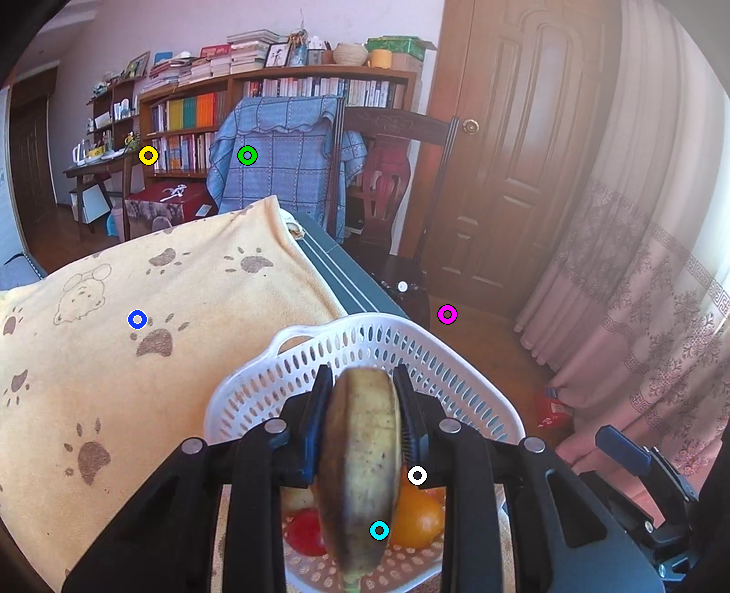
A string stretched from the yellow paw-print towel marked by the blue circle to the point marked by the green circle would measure 93 cm.
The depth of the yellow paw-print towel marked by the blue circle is 24 cm.
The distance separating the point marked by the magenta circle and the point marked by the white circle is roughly 146 cm.
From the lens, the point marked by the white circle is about 7 cm away.
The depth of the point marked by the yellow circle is 122 cm.
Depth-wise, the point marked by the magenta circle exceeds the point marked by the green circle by 53 cm.
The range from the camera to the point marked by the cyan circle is 6 cm.
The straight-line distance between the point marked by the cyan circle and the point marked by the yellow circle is 206 cm.
